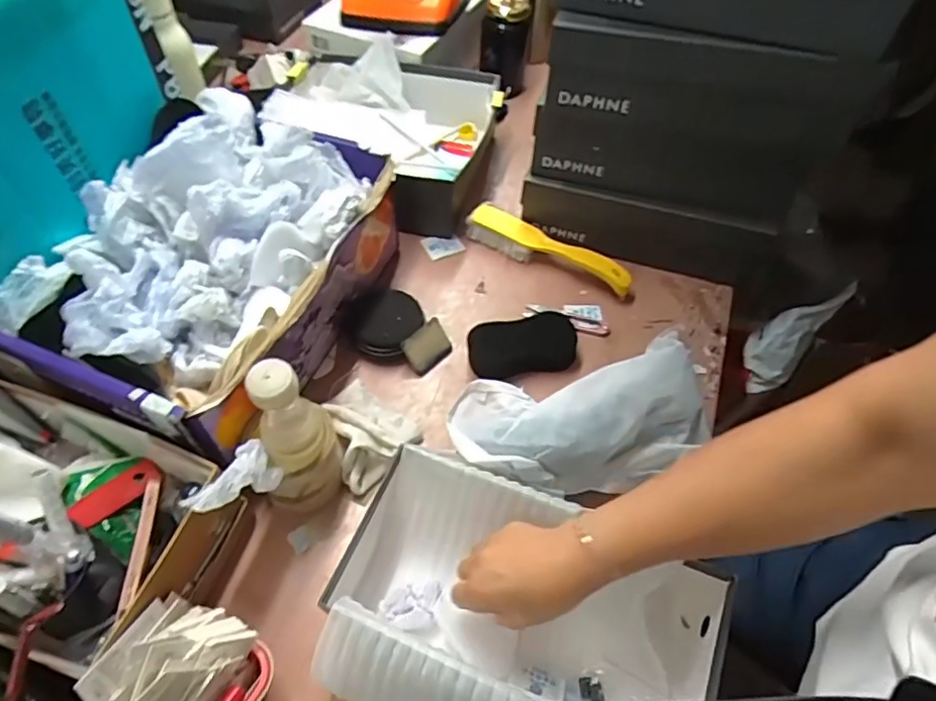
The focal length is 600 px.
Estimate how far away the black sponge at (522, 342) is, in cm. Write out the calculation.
Edges: (468, 354), (577, 338)
True size across the view: about 13.0 cm
Size in pixels = sqrt((577 - 468)^2 + (354 - 338)^2) = 110 px
Depth = focal length * true size / size in pixels = 600 * 13.0 / 110 = 70.9 cm
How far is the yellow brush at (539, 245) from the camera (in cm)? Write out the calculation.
Edges: (468, 215), (631, 289)
True size across the view: about 23.3 cm
Size in pixels = sqrt((631 - 468)^2 + (289 - 215)^2) = 179 px
Depth = focal length * true size / size in pixels = 600 * 23.3 / 179 = 78.1 cm
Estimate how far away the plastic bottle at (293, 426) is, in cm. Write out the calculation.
Edges: (278, 358), (314, 510)
True size across the view: about 14.6 cm
Size in pixels = sqrt((314 - 278)^2 + (510 - 358)^2) = 156 px
Depth = focal length * true size / size in pixels = 600 * 14.6 / 156 = 56.2 cm
